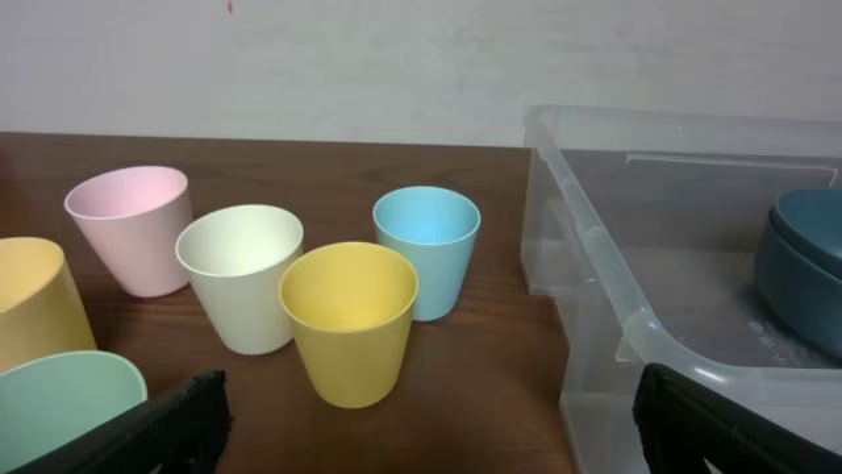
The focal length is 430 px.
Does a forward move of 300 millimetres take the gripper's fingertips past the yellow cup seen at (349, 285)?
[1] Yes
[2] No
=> 1
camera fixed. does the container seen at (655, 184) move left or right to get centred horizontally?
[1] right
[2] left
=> 2
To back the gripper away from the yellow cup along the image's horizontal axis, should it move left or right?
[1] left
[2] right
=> 2
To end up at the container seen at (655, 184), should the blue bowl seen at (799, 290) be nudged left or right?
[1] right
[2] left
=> 2
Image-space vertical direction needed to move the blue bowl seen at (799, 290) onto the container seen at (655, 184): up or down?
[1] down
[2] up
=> 2
